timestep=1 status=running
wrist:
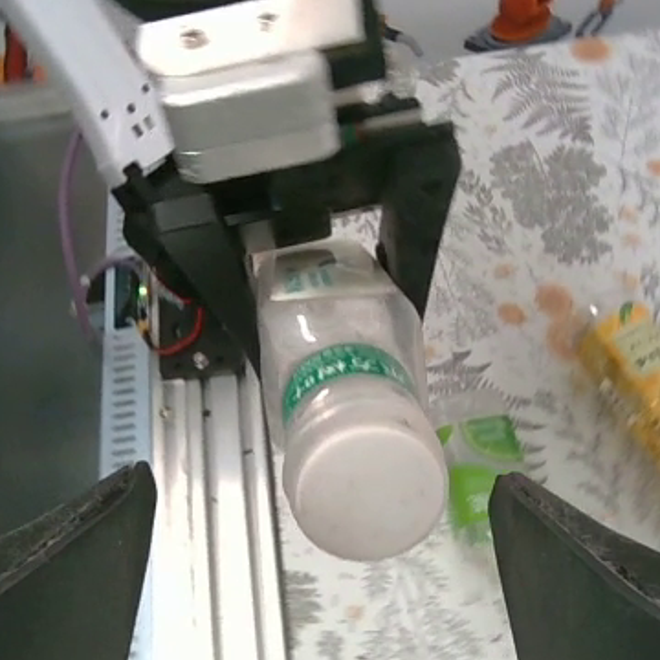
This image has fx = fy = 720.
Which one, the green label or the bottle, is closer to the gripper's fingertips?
bottle
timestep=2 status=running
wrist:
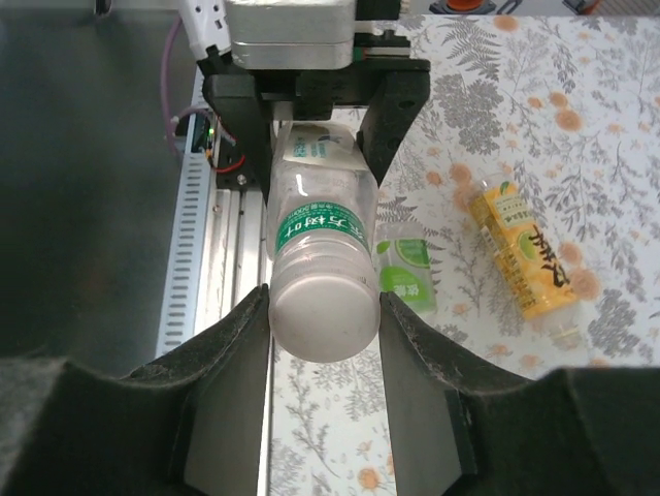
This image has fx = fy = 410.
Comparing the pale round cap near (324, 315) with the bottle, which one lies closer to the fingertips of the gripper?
pale round cap
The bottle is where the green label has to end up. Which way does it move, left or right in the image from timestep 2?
right
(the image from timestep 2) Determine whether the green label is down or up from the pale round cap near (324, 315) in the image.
up
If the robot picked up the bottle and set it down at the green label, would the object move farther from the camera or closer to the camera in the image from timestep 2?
closer
